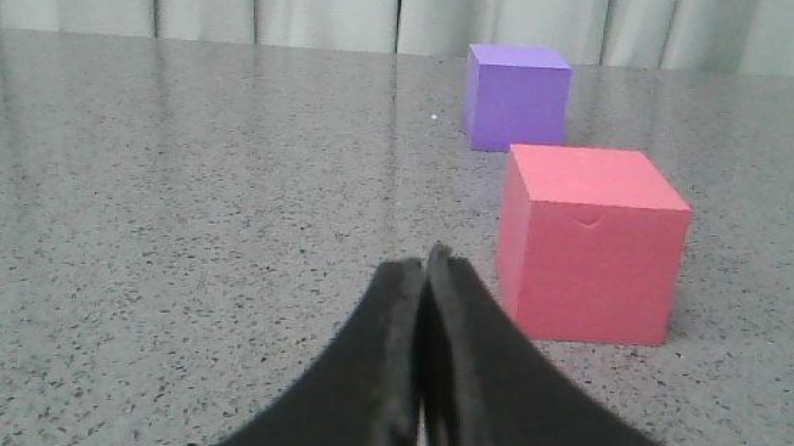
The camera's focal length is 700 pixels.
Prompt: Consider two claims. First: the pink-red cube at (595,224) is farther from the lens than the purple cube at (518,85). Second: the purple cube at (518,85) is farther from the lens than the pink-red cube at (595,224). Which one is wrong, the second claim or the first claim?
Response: the first claim

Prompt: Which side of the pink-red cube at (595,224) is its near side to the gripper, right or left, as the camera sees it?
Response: left

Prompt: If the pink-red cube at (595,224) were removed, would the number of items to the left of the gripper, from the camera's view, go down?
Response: no

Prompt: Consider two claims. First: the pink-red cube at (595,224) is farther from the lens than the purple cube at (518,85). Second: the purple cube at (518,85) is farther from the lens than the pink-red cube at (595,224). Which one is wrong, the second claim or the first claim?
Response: the first claim

